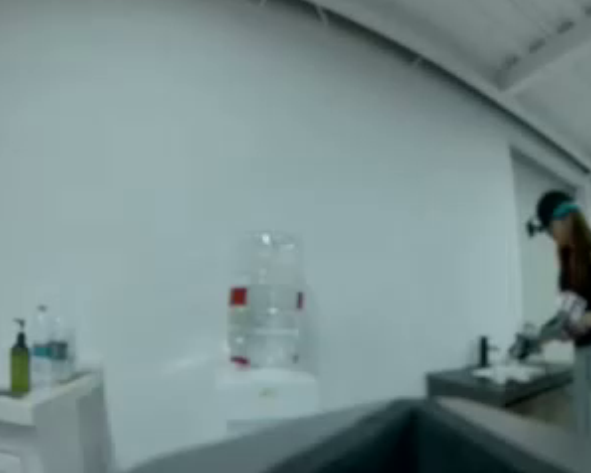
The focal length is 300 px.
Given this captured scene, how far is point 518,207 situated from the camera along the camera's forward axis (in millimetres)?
2009

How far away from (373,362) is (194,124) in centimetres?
131.0

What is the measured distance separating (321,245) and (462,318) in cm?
90.7

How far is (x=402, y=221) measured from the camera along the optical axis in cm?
148.8

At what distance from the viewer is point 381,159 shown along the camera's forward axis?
153.7cm

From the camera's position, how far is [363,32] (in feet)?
5.656

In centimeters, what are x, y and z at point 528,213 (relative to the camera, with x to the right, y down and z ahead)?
(195.9, -22.8, 204.6)

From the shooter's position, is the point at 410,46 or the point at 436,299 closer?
the point at 436,299

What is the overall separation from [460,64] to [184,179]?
5.862ft

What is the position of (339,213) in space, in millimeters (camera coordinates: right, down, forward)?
(198, -108, 1408)

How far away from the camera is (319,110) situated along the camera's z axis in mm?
1502

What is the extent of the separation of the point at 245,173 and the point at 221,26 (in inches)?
32.74

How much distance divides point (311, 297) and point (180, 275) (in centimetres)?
52.2

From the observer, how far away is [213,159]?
4.317 feet

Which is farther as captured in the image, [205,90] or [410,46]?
[410,46]

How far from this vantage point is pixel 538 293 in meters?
1.850

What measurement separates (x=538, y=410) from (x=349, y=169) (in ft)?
5.371

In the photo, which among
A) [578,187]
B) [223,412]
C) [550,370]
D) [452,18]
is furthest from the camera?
[578,187]

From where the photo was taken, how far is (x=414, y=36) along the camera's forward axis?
1.558m

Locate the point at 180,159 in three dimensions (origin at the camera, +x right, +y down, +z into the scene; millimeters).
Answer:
(-480, -308, 1281)

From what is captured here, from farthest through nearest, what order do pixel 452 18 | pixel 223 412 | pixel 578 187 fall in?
pixel 578 187, pixel 452 18, pixel 223 412

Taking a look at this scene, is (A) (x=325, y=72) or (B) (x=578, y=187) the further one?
(B) (x=578, y=187)

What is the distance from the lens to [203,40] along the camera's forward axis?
1419mm
